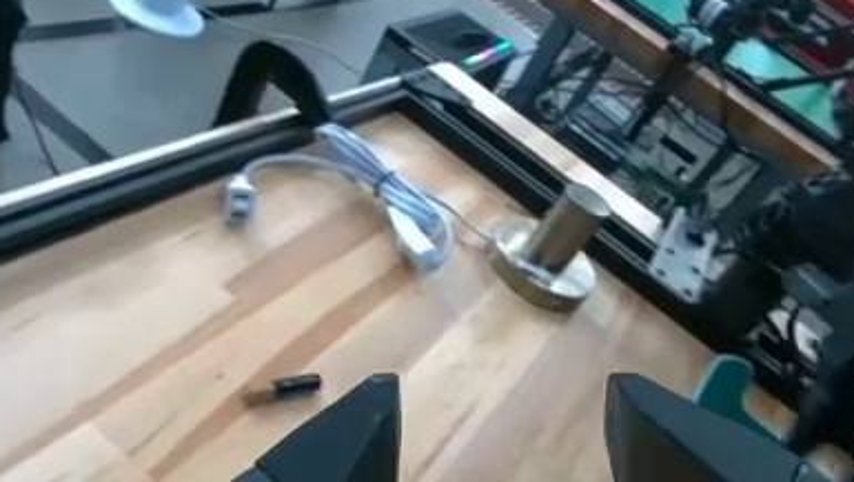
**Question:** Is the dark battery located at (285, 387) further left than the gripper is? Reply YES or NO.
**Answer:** YES.

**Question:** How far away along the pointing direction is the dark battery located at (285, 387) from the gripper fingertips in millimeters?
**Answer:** 243 millimeters.

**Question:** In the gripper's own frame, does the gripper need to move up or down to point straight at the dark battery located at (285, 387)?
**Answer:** Down.

